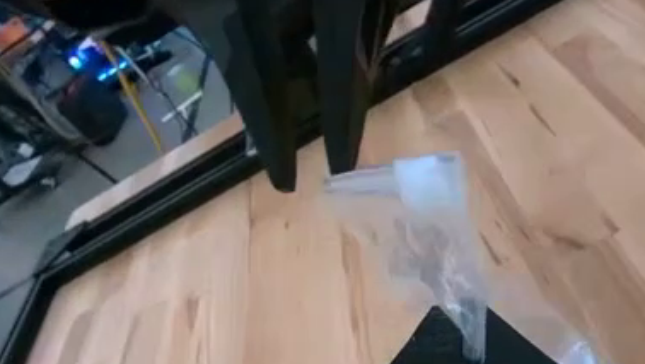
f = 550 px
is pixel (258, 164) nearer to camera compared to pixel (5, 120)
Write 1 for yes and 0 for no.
1
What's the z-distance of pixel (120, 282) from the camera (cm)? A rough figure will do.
The estimated depth of pixel (120, 282) from the camera is 60 centimetres.
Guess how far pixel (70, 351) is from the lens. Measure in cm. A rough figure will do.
Judging by eye, pixel (70, 351) is 56 centimetres from the camera.
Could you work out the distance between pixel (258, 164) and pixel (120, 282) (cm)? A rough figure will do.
The direct distance between pixel (258, 164) and pixel (120, 282) works out to 19 centimetres.
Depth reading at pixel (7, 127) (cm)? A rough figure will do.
The camera's distance to pixel (7, 127) comes out to 434 centimetres.
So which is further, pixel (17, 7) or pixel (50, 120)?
Comparing pixel (17, 7) with pixel (50, 120), the object at greater depth is pixel (50, 120).
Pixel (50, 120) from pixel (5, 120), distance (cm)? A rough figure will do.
The distance of pixel (50, 120) from pixel (5, 120) is about 31 centimetres.
